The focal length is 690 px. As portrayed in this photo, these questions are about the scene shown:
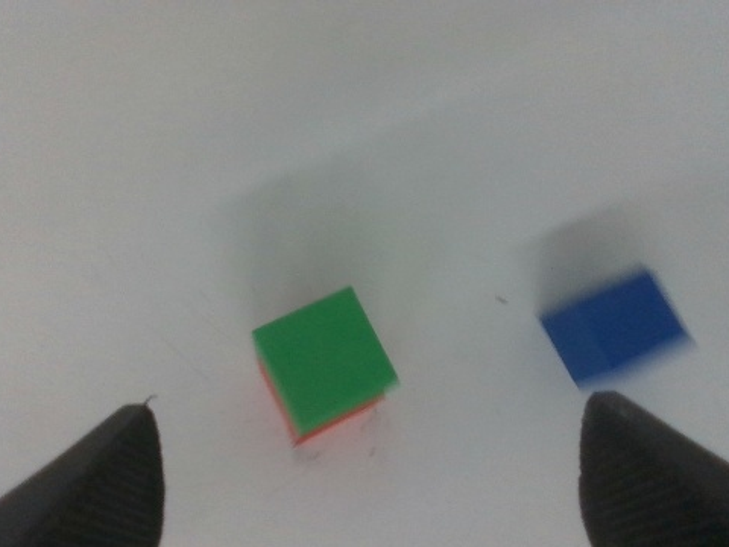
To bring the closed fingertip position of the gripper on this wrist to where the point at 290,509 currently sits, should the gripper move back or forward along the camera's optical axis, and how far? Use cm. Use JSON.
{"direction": "forward", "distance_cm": 25.4}

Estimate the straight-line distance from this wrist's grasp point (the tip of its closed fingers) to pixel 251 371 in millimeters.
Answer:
278

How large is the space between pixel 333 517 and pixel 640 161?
0.301 meters

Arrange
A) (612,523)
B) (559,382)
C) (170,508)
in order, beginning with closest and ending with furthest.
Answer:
(612,523) → (170,508) → (559,382)

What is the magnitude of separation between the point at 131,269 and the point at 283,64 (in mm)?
171

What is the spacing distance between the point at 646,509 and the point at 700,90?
46.1 cm

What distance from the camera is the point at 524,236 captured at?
17.23 inches

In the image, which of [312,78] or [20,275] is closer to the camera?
[20,275]

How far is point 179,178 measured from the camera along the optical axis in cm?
42.1

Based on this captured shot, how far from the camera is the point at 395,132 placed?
45.3cm

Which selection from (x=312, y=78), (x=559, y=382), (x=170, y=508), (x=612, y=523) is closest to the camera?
(x=612, y=523)

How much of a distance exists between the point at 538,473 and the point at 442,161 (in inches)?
7.87

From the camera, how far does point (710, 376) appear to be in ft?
1.410

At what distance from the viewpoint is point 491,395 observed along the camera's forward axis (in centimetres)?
40.6

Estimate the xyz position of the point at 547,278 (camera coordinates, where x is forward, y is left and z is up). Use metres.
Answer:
(0.431, -0.114, -0.003)

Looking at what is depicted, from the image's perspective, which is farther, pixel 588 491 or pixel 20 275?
pixel 20 275

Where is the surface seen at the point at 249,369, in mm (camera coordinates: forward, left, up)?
(389, 65, -55)

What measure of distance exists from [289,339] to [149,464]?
0.607ft

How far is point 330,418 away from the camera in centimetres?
29.4

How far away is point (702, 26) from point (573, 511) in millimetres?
351

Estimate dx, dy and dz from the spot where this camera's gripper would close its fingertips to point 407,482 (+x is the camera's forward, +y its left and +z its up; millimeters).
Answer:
(266, -23, -86)

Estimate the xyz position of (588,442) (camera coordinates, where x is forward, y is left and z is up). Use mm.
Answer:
(117, -37, -28)

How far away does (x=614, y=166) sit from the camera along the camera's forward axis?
0.460 metres

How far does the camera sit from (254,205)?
0.425 meters

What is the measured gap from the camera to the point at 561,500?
1.300 ft

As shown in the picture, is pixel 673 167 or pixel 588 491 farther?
pixel 673 167

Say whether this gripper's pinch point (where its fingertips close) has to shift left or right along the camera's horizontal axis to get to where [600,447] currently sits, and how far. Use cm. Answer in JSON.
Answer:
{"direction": "right", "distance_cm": 3.7}
